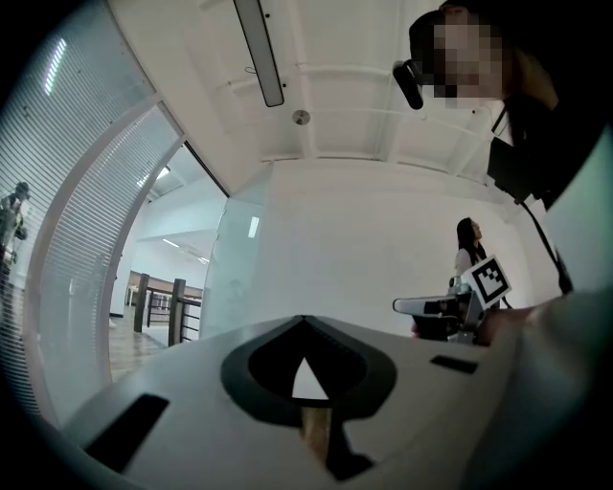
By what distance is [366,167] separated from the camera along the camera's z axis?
2.233 meters

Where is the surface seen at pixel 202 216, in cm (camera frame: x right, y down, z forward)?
(-191.5, -52.2, 234.6)

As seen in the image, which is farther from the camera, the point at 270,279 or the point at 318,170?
the point at 318,170

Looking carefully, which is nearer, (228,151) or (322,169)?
(228,151)

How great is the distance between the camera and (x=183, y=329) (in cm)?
164.6

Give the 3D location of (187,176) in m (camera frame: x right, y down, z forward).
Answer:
(-2.811, -1.630, 2.690)

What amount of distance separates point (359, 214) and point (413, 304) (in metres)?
1.821

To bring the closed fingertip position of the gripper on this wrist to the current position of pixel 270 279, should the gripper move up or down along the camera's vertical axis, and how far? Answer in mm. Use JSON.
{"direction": "down", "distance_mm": 360}

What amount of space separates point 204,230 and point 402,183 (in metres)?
3.477

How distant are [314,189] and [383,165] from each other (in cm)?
141.6

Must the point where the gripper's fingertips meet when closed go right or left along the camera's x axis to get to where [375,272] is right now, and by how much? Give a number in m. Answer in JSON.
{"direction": "right", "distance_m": 0.803}

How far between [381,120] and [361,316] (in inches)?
116.22

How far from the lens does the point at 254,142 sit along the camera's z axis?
231.4cm

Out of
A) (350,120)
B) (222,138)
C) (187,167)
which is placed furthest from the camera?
(187,167)

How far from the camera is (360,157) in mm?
2355

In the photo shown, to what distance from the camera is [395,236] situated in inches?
65.80

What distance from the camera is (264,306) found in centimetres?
151.3

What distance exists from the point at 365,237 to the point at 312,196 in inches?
37.69

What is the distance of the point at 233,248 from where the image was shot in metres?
1.465

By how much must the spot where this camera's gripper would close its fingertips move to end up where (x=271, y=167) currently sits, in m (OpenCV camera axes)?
(-0.332, -0.809, 1.174)

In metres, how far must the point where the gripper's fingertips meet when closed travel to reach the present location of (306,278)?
1.520

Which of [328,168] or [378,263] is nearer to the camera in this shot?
[378,263]

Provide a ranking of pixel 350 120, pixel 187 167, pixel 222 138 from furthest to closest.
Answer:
pixel 187 167 → pixel 350 120 → pixel 222 138

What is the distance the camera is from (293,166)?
2.422m

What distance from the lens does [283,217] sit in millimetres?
1955

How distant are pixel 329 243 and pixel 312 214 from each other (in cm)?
48.2

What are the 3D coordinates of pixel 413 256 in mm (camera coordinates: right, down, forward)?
(1344, 155, 1542)
